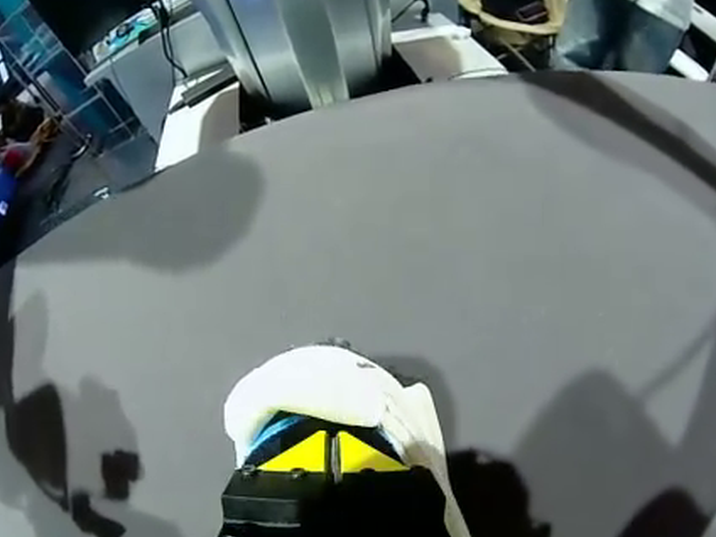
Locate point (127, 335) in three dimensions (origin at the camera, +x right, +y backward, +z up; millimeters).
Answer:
(-193, -250, -51)

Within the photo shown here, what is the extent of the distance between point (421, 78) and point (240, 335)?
26.52 inches

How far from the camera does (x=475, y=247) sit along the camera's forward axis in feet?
0.784

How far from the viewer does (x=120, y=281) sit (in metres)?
0.279

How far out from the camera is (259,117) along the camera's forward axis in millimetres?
748

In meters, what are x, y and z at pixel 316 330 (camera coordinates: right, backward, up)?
(-0.027, -0.228, -0.040)

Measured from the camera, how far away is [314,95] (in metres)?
0.612

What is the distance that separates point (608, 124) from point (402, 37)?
27.14 inches

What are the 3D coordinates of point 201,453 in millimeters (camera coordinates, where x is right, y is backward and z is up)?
(-104, -198, -121)

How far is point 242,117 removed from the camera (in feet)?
2.425

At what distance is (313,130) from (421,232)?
0.504ft

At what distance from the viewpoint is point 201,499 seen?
0.600 feet

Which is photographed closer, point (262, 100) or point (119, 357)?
point (119, 357)

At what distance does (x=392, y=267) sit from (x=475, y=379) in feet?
0.300

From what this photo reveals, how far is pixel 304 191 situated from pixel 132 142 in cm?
214.5

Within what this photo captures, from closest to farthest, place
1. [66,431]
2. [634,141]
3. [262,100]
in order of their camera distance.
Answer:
1. [66,431]
2. [634,141]
3. [262,100]

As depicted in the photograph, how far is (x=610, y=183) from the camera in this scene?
248 mm

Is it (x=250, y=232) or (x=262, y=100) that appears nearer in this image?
(x=250, y=232)

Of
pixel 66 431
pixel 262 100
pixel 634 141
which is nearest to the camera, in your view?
pixel 66 431

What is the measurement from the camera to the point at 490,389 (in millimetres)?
194

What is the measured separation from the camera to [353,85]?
24.77 inches

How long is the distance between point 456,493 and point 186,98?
0.996 metres

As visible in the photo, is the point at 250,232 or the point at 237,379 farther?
the point at 250,232
